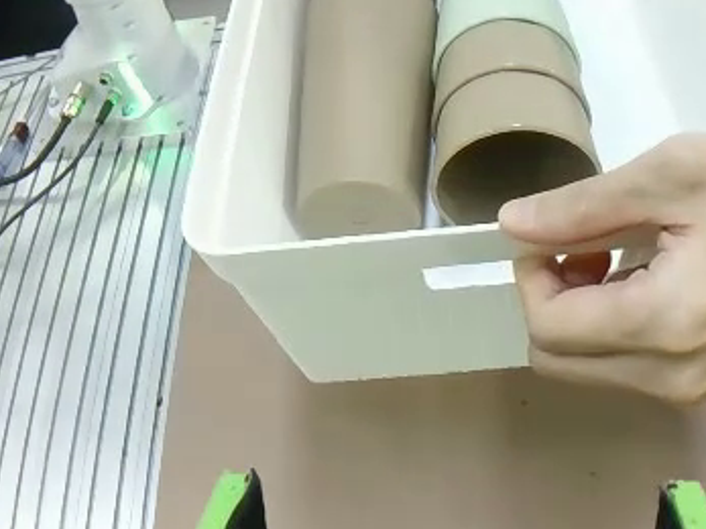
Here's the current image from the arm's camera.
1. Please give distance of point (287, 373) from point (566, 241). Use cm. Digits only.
36.4
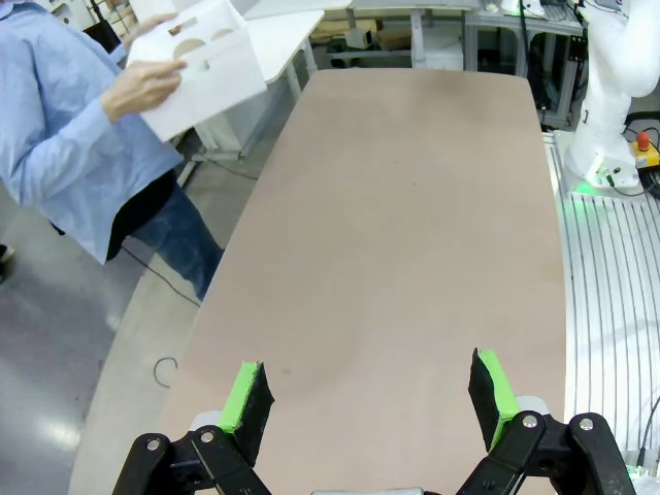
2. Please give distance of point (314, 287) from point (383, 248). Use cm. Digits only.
13.4
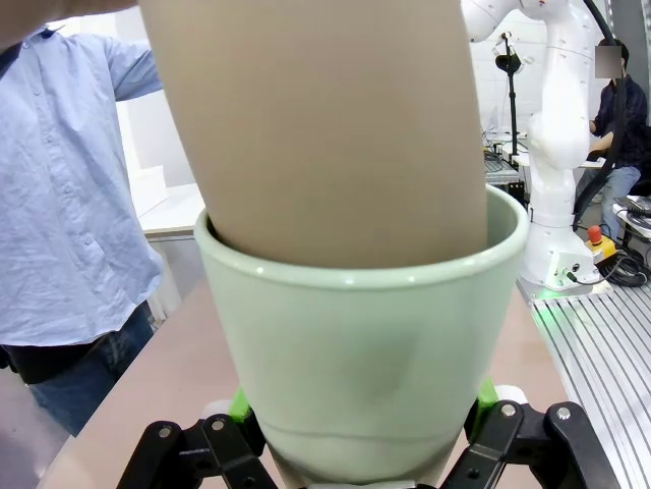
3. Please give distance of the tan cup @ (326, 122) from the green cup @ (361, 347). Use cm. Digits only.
3.9
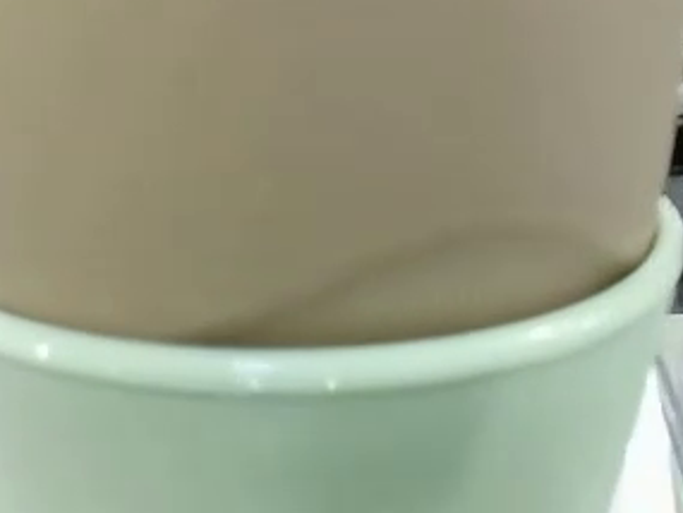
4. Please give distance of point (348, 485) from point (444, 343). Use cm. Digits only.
1.3
